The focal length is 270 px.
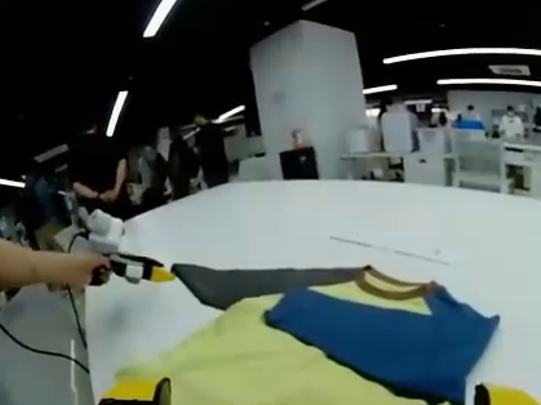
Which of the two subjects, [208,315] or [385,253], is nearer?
[208,315]

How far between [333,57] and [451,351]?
3.469 metres

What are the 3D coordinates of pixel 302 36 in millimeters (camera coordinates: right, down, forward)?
(273, -1923, 2718)

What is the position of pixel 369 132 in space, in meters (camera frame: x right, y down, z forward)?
(0.961, -0.739, 2.578)

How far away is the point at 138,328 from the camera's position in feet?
1.359

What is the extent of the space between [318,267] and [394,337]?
24.1 cm

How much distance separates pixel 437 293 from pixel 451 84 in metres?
6.877

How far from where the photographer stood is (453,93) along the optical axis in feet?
16.891

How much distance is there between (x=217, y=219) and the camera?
1.048 m

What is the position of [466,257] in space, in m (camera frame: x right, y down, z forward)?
(0.360, 0.088, 0.405)

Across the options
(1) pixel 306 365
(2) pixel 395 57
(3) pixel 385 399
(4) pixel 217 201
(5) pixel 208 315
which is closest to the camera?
(3) pixel 385 399

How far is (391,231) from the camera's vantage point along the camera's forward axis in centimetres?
59.6

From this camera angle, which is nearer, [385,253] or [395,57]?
[385,253]

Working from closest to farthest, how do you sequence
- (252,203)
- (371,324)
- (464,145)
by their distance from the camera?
(371,324) → (252,203) → (464,145)

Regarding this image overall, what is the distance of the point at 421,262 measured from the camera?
1.406 feet

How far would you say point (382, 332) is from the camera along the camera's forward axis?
0.280 meters

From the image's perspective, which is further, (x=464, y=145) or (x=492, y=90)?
(x=492, y=90)

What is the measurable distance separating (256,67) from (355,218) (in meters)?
3.250

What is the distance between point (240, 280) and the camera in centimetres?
50.8

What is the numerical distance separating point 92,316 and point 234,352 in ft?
1.350

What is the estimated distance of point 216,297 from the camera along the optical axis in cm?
46.4

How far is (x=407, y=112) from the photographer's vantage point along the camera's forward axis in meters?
2.236

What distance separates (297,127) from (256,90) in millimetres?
883
